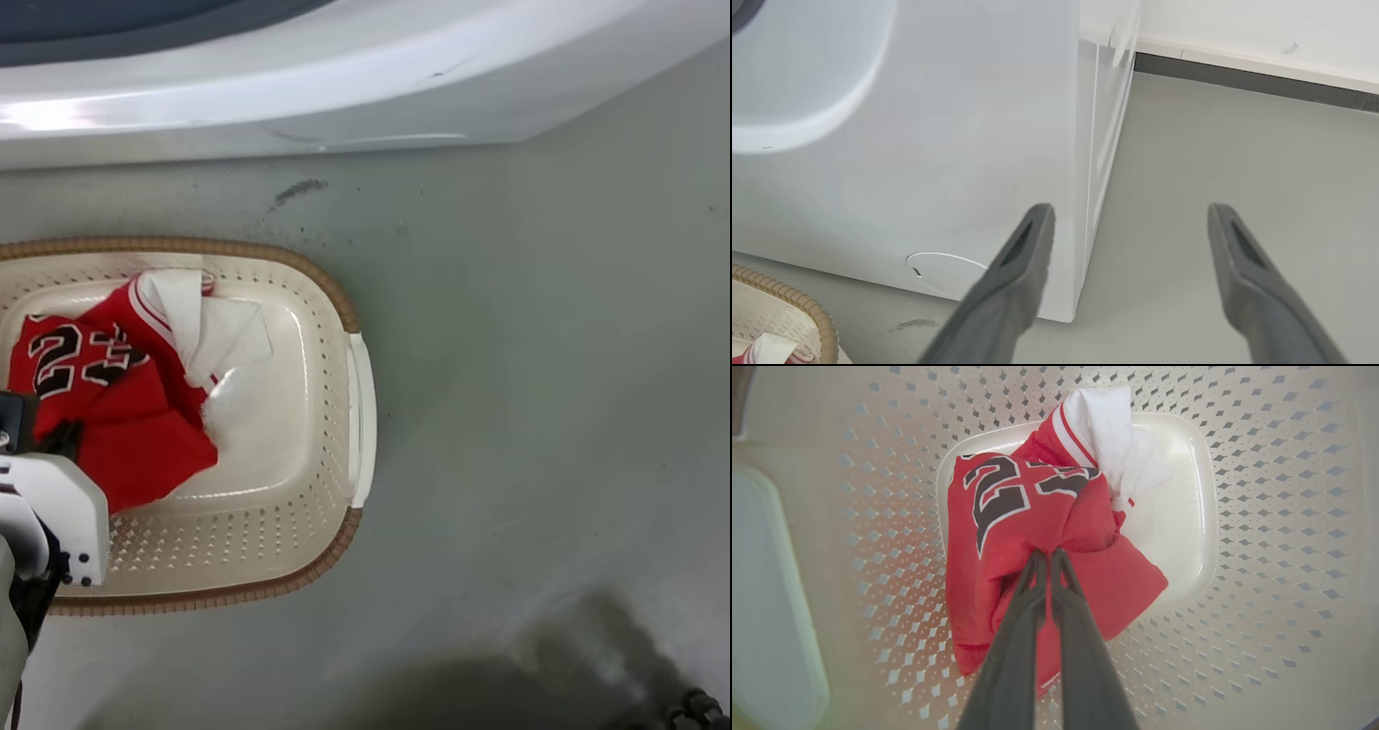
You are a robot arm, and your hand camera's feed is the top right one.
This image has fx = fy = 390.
**I'd like to know which is nearer the camera: the point at 1200,181 or the basket near 779,291.**
basket near 779,291

**depth from camera for the point at 1274,58
Measure in inches. Just the number.**
28.6

**Range to the point at 1191,67? Measure in inches. Just the number.**
32.0

**Roughly how far is the point at 1274,58 from the basket near 779,291 in the actual scene? Measure in inches. Just the number.**
32.8

